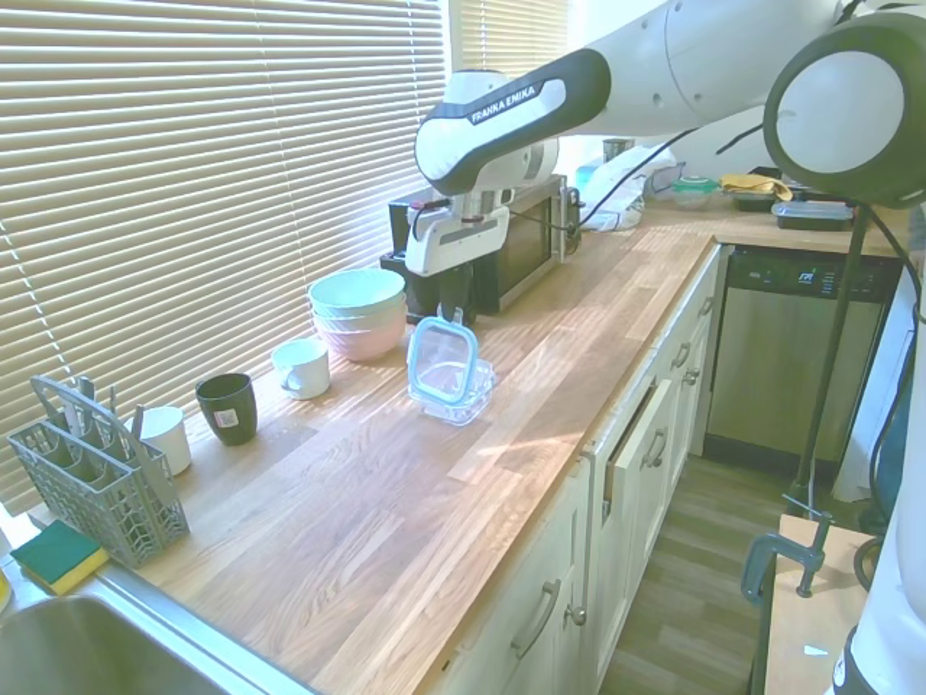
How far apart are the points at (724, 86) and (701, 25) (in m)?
0.048
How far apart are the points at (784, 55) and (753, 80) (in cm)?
2.6
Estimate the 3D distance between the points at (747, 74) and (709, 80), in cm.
2.7
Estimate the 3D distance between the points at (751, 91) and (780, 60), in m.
0.032
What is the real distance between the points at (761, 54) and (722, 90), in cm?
3.7
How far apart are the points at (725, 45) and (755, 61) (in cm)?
2.5
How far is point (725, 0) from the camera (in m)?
0.411
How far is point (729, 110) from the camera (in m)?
0.464
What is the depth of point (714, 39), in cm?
42.1
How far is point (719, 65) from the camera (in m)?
0.428
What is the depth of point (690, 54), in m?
0.437
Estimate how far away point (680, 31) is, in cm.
43.9
